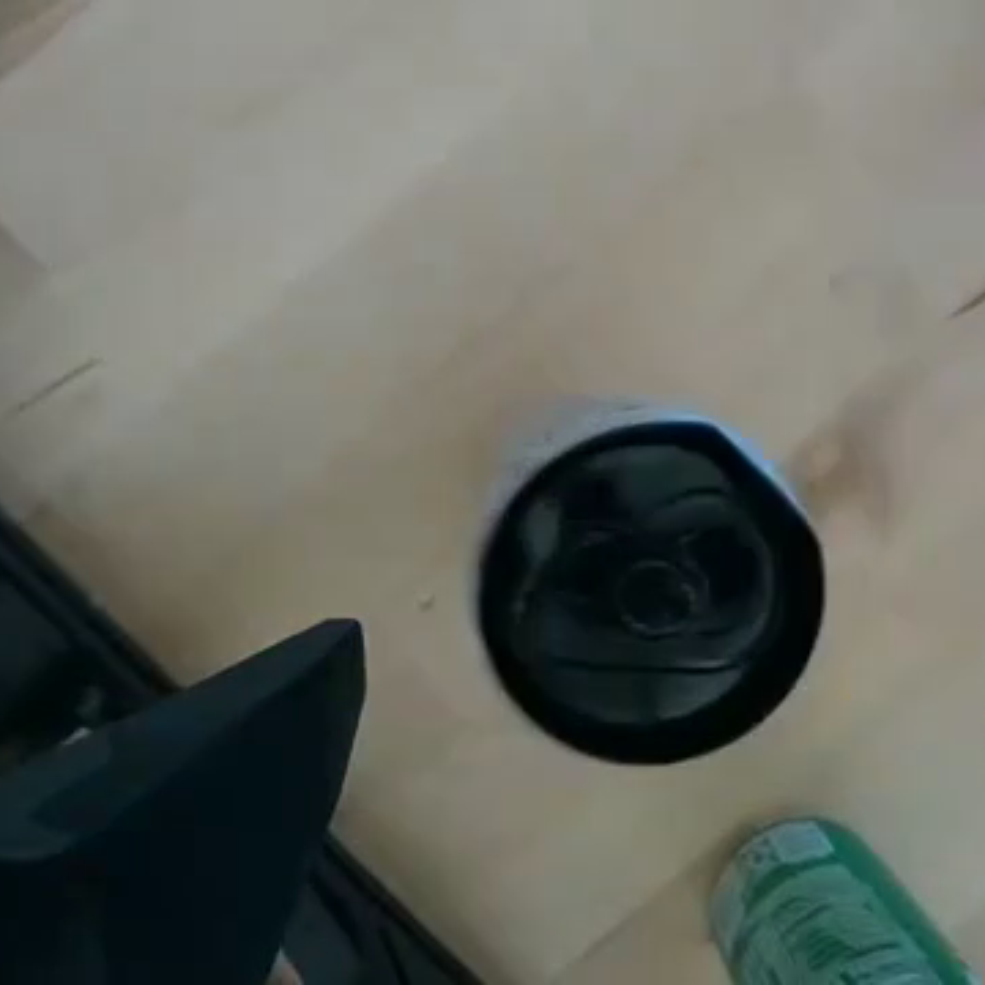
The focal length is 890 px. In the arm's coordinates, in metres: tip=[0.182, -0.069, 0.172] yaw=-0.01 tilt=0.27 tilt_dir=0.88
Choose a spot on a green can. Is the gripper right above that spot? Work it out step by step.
Green can: at (816, 917)
Spot straight below the gripper: (531, 483)
Error right in the picture ≈ 0.080 m
Error up in the picture ≈ -0.129 m
Picture right, in the arm's axes = (cos(yaw), sin(yaw)) = (cos(-0.01), sin(-0.01)) = (1.000, -0.010)
Picture up, in the arm's axes = (-sin(yaw), cos(yaw)) = (0.010, 1.000)
Move = error right · picture right + error up · picture up = 0.080 · (1.000, -0.010) + (-0.129) · (0.010, 1.000) = (0.079, -0.130) m
Goal = tip + move = (0.182, -0.069) + (0.079, -0.130) = (0.261, -0.199) m
Distance to move = √(0.079² + (-0.130)²) = 0.152 m
Lined up (within 0.02 m)? 0.152 ≥ 0.02, so no
